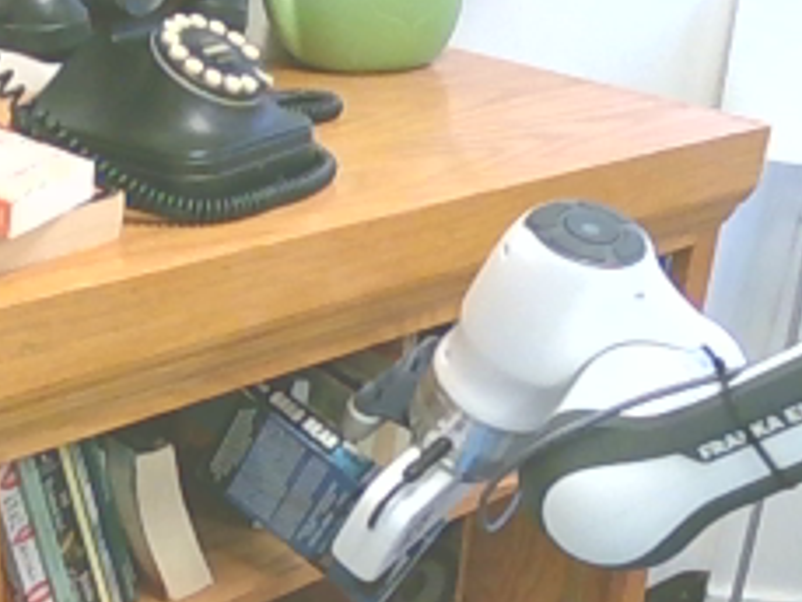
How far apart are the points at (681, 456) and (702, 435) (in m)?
0.017
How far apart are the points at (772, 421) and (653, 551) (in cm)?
10.1
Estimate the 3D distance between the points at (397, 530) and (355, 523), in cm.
3.0
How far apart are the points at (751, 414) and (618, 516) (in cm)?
8.9
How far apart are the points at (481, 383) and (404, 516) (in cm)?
9.5
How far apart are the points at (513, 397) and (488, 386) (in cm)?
1.6
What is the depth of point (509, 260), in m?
0.797
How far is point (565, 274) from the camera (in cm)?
77.6
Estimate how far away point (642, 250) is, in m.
0.786
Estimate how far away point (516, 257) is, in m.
0.793
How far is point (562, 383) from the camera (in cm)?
82.8
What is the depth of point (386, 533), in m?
0.877
